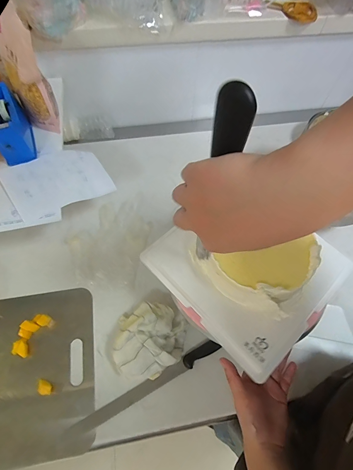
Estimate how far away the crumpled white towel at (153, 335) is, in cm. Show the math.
Opposite edges: (147, 301), (147, 378)
Physical size ≈ 15.0 cm
Apparent size = 378 − 301 = 77 px
Focal length ≈ 280 px
Depth = focal length × physical size ÷ apparent size = 280 × 15.0 ÷ 77 = 54.5 cm
